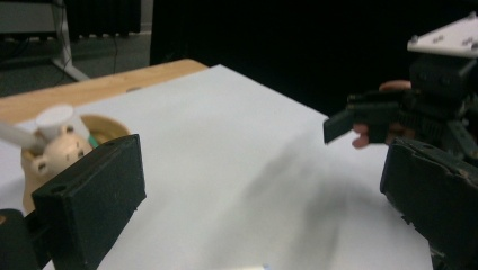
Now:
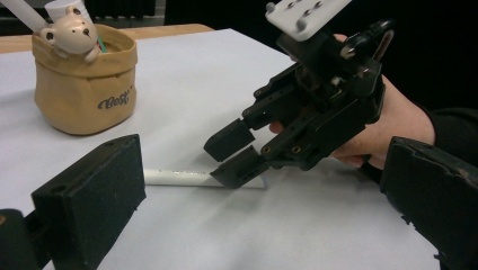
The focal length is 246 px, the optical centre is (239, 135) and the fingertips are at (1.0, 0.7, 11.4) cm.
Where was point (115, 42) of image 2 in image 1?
[108, 129]
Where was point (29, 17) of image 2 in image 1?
[20, 138]
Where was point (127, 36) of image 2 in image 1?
[119, 122]
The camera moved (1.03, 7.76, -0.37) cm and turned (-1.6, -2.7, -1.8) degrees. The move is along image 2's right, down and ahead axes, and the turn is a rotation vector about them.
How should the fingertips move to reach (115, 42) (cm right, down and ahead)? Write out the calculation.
Match in image 1: (108, 129)
Lens distortion: small
Without the rotation = (108, 129) rotated by (1.6, 2.7, 1.8) degrees = (123, 118)
Parallax in y = 118 − 42 = 76 px
Pixels from centre = 118 − 135 = -17 px
Depth = (focal length × move down − pixels from centre × move ahead) ÷ parallax = (246 × 7.76 − (-17) × (-0.37)) ÷ 76 = (1908.96 − 6.29) ÷ 76 = 1902.67 ÷ 76 = 25.0 cm
Right of the camera ≈ -12.7 cm
Down from the camera ≈ -9.6 cm
Offset = (right, down, depth) − fingertips = (-12.7, -9.6, 25.0) − (1.0, 0.7, 11.4) = (-13.7, -10.3, 13.6) cm
Between the fingers? no
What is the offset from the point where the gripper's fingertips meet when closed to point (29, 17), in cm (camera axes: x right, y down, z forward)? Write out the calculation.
Match in image 1: (20, 138)
Lens distortion: small
Without the rotation = (20, 138) rotated by (1.6, 2.7, 1.8) degrees = (40, 125)
Parallax in y = 125 − 17 = 108 px
Pixels from centre = 125 − 135 = -10 px
Depth = (focal length × move down − pixels from centre × move ahead) ÷ parallax = (246 × 7.76 − (-10) × (-0.37)) ÷ 108 = (1908.96 − 3.7) ÷ 108 = 1905.26 ÷ 108 = 17.6 cm
Right of the camera = (x − centre x) × depth ÷ focal length = (29 − 239) × 17.6 ÷ 246 = -15.0 cm
Down from the camera = (y − centre y) × depth ÷ focal length = (17 − 135) × 17.6 ÷ 246 = -8.4 cm
Offset = (right, down, depth) − fingertips = (-15.0, -8.4, 17.6) − (1.0, 0.7, 11.4) = (-16.0, -9.1, 6.2) cm
Between the fingers? no
